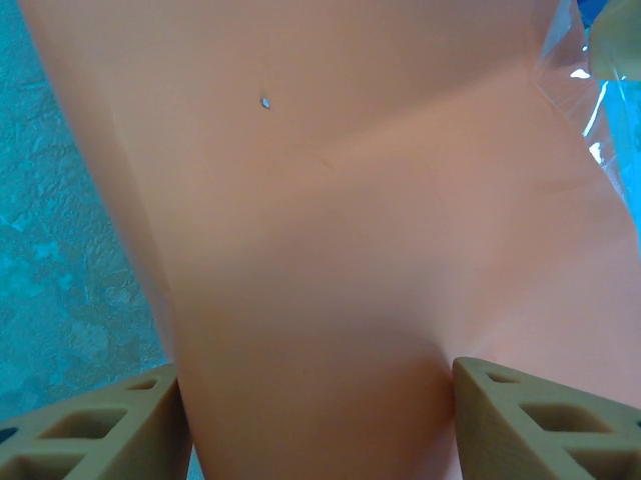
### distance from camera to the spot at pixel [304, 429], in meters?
0.077 m

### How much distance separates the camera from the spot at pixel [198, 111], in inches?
3.7 in

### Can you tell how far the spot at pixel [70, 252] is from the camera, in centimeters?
11.0 cm

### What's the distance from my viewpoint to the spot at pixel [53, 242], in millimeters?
108 mm

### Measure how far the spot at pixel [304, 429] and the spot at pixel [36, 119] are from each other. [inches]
4.3 in

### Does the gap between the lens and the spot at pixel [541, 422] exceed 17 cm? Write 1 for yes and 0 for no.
0

